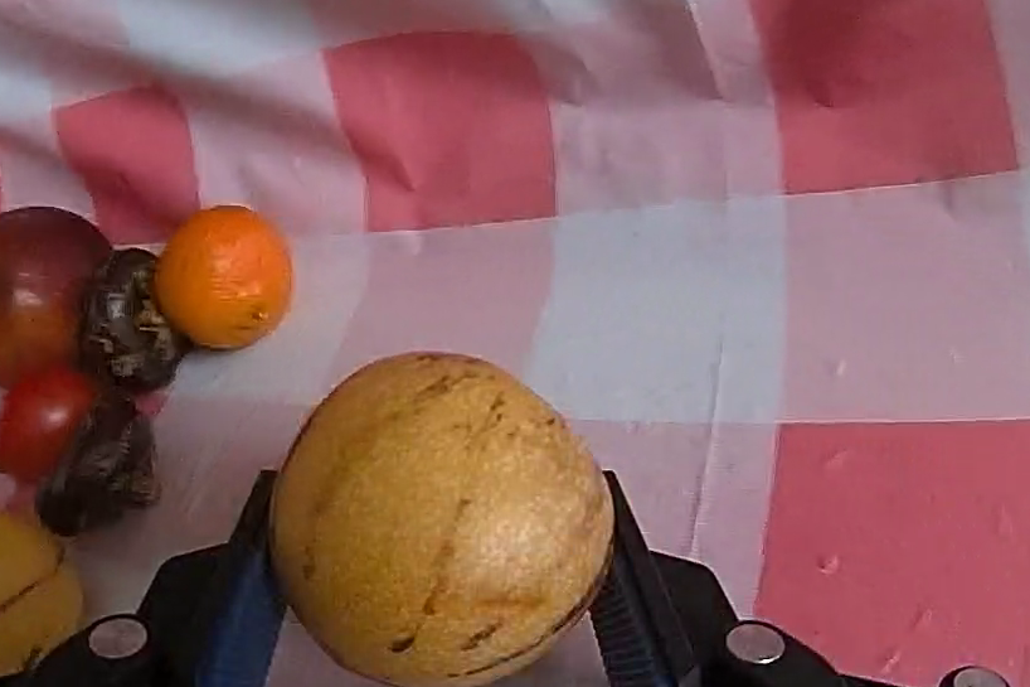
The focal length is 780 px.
Is the brown round fruit @ (442, 521) too wide for fingers limited to a 2 centimeters opening?
a: Yes
b: No
Answer:
a: Yes
Direction check: does moving the orange @ (226, 270) to the brown round fruit @ (442, 521) mean going left or right in the image?
a: left
b: right
Answer:
b: right
The orange @ (226, 270) is staying where it is; to get the brown round fruit @ (442, 521) there, must it go farther from the camera or closer to it?
a: farther
b: closer
Answer:
a: farther
vertically in the picture, does the brown round fruit @ (442, 521) go down or up to reach the orange @ (226, 270)?
a: up
b: down
Answer:
a: up
Is the orange @ (226, 270) narrow enough to fit between gripper fingers opened all the way to 6 centimeters?
a: No
b: Yes
Answer:
b: Yes
